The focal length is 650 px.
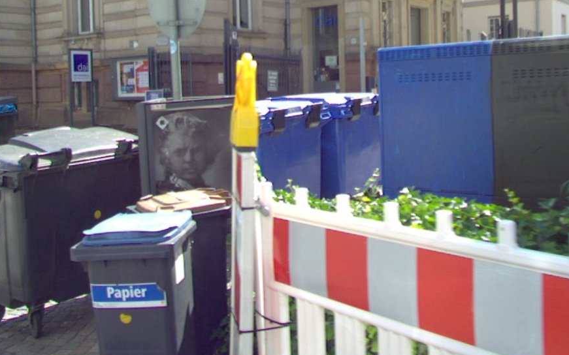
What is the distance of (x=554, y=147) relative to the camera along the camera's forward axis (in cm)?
506

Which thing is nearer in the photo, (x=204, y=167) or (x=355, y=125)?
(x=204, y=167)

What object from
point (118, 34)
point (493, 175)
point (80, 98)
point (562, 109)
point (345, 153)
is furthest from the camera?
point (80, 98)

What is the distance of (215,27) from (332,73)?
654cm

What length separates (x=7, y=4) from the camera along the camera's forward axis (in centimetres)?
1938

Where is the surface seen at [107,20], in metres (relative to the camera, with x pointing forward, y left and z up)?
(18.08, 5.09, 4.36)

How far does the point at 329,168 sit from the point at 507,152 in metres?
2.06

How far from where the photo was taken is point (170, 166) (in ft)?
14.1

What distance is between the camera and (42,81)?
20.0 m

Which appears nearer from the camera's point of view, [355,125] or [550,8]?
[355,125]

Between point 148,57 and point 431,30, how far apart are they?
1194 cm

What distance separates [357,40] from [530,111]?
15.1m

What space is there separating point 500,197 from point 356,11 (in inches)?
595

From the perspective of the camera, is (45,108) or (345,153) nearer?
(345,153)

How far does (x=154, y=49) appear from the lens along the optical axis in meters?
16.6

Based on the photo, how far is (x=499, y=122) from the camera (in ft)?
17.3

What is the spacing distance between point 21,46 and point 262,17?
7.71m

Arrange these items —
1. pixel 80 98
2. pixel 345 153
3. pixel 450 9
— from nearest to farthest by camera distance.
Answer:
pixel 345 153, pixel 80 98, pixel 450 9

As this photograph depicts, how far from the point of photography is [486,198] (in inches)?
213

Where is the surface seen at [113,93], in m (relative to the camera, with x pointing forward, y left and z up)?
(17.56, 4.69, 2.23)

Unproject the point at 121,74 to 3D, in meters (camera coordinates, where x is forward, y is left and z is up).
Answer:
(17.48, 4.48, 2.75)

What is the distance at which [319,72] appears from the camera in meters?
21.0

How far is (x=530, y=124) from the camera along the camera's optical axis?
16.9ft
